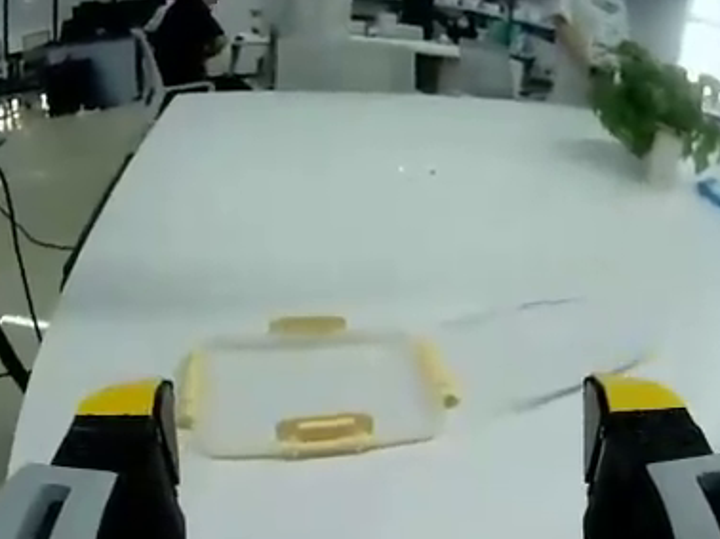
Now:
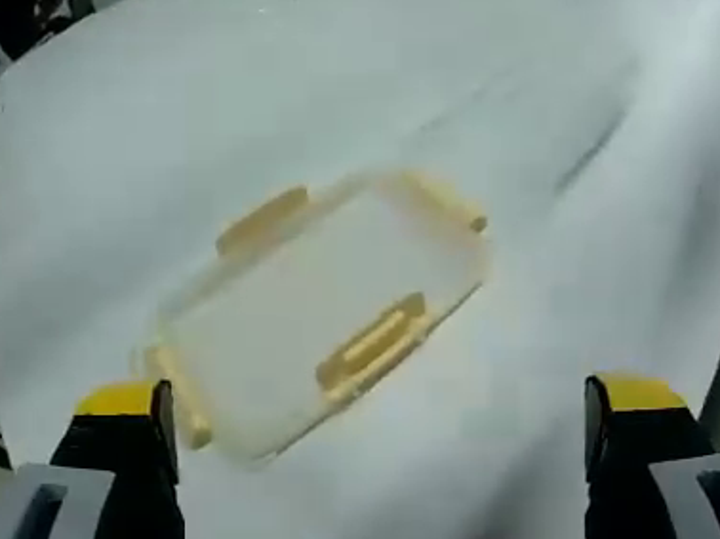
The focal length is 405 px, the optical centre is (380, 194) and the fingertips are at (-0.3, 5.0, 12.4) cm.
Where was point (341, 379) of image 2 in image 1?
[292, 440]
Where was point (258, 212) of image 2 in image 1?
[306, 318]
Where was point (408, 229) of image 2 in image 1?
[399, 380]
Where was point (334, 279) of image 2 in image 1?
[330, 384]
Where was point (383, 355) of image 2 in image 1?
[326, 442]
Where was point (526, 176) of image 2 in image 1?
[507, 386]
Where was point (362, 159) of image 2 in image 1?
[401, 319]
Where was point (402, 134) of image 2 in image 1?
[441, 314]
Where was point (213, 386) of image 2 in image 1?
[214, 400]
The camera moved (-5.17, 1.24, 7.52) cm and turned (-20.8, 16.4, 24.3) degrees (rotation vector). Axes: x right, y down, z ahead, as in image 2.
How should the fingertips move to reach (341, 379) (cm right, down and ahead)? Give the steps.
Same point in image 1: (292, 440)
Lens distortion: too large to triangulate
Depth by eye ≈ 16.4 cm
Right of the camera ≈ -1.7 cm
Down from the camera ≈ 8.1 cm
Offset = (right, down, depth) - fingertips = (-1.7, 8.1, 16.4) - (-0.3, 5.0, 12.4) = (-1.4, 3.1, 4.0) cm
If I closed now, would that point be between the fingertips? no
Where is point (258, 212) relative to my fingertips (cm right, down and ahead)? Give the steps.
Same point in image 1: (306, 318)
Lens distortion: small
Corrected for the turn = (306, 318) rotated by (20.8, -16.4, -24.3) degrees = (217, 219)
Disparity in x = 217 - 258 = -41 px
Pixels from centre = 217 - 380 = -163 px
Depth = (focal length · move right - pixels from centre · move ahead) / disparity = (405 · (-5.17) - (-163) · 7.52) / (-41) = (-2093.85 - (-1225.76)) / (-41) = -868.09 / (-41) = 21.2 cm
Right of the camera ≈ -6.6 cm
Down from the camera ≈ 0.9 cm
Offset = (right, down, depth) - fingertips = (-6.6, 0.9, 21.2) - (-0.3, 5.0, 12.4) = (-6.3, -4.1, 8.8) cm
If I closed now, would that point be between the fingertips? no
